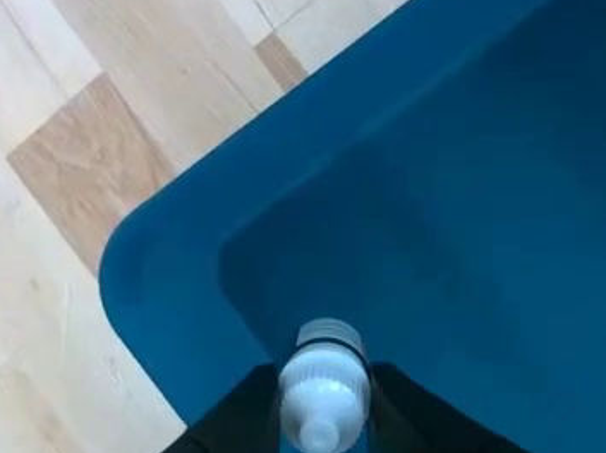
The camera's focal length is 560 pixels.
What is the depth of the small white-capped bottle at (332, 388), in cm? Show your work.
Actual size ≈ 1.6 cm
Edge pixels: (280, 388), (369, 388)
Apparent size = 369 - 280 = 89 px
Depth = focal length × actual size / apparent size = 560 × 1.6 / 89 = 10.1 cm
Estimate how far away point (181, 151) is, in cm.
19.0
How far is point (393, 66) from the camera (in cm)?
16.7
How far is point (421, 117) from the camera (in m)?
0.182
